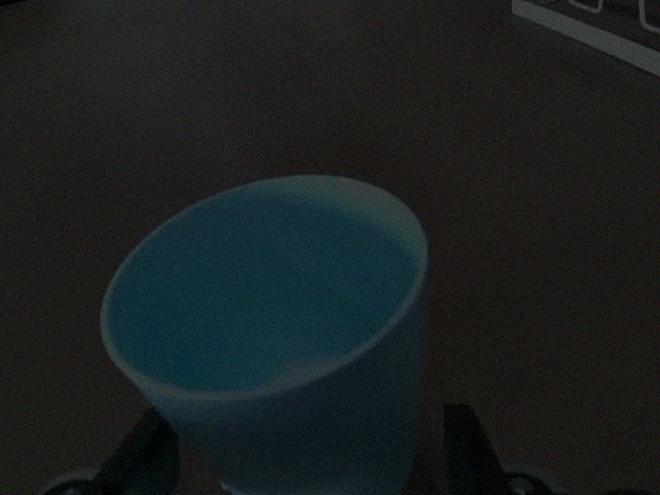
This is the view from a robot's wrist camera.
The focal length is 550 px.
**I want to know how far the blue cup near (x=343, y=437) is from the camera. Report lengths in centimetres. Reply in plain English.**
About 11.9 centimetres.

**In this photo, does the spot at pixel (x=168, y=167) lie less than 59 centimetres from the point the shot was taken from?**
yes

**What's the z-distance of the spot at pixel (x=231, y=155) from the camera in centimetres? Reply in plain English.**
It's 36.5 centimetres away.

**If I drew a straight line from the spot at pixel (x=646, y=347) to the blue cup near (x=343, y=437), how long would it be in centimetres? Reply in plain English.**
Around 12.8 centimetres.

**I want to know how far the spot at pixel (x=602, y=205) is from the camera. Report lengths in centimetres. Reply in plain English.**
About 25.3 centimetres.

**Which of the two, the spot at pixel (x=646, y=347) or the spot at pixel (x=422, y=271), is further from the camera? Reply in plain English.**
It would be the spot at pixel (x=646, y=347).

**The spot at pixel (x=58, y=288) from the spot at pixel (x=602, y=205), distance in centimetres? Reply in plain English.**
Roughly 27.1 centimetres.

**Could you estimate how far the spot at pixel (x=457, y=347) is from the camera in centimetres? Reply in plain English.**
Roughly 20.4 centimetres from the viewpoint.

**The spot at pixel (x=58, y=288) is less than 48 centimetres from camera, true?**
yes

